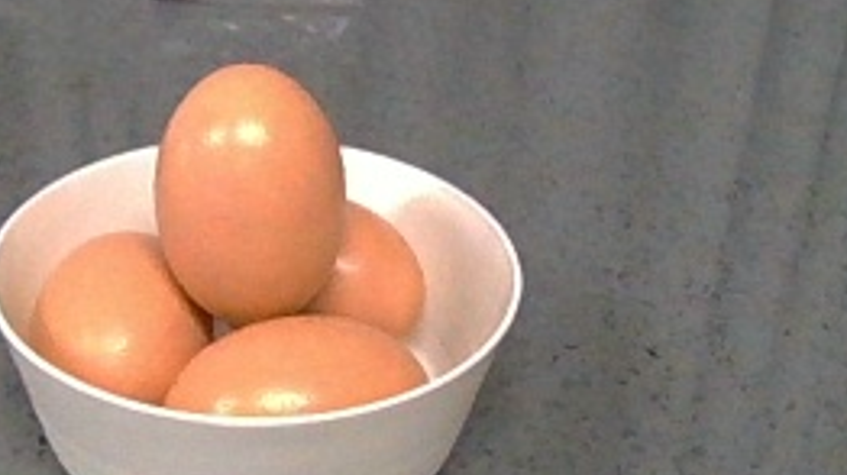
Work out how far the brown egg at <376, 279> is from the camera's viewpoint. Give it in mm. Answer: 307
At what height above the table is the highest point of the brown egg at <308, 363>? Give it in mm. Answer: 46
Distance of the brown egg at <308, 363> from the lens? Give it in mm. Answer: 260
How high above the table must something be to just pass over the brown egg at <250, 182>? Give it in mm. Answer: 85
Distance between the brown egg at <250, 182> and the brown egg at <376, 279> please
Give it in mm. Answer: 53
